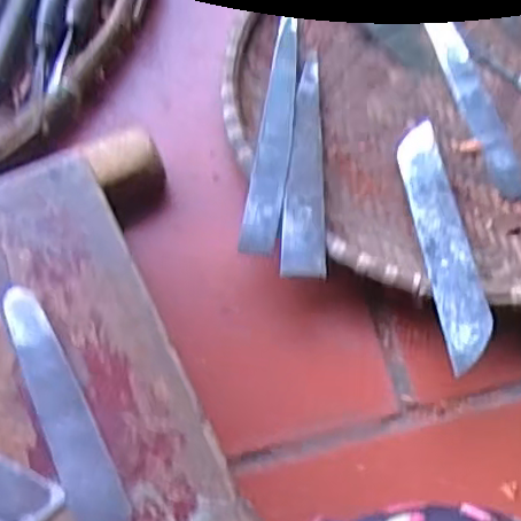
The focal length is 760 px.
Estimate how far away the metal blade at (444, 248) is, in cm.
44.6
